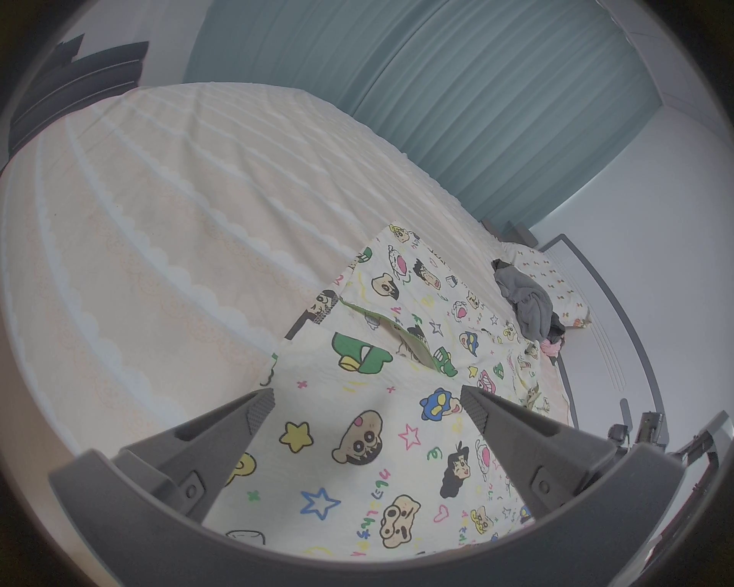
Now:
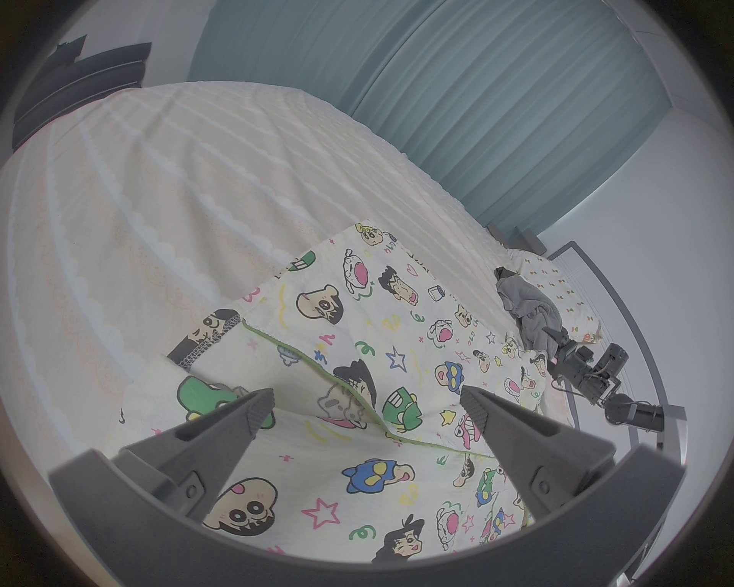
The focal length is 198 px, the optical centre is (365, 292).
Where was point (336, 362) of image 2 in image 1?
[407, 324]
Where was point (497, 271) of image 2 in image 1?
[494, 262]
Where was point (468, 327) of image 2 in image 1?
[477, 309]
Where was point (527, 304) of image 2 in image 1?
[521, 291]
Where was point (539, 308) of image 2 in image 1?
[532, 295]
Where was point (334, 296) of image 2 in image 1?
[390, 281]
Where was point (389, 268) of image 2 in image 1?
[418, 261]
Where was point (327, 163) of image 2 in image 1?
[352, 169]
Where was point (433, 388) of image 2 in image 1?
[460, 350]
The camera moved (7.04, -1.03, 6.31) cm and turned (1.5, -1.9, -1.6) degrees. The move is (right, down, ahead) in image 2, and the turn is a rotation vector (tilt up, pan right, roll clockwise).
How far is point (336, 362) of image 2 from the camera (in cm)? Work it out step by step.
Same point in image 1: (407, 324)
Lens distortion: small
Corrected for the turn = (407, 324) rotated by (-1.5, 1.9, 1.6) degrees = (413, 331)
Disparity in x = 413 - 336 = 77 px
Pixels from centre = 413 - 365 = 48 px
Depth = (focal length * move right - pixels from centre * move ahead) / disparity = (198 * 7.04 - 48 * 6.31) / 77 = (1393.92 - 302.88) / 77 = 1091.04 / 77 = 14.2 cm
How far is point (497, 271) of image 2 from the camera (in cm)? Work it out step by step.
Same point in image 1: (494, 262)
Lens distortion: too large to triangulate
Depth: about 64.7 cm
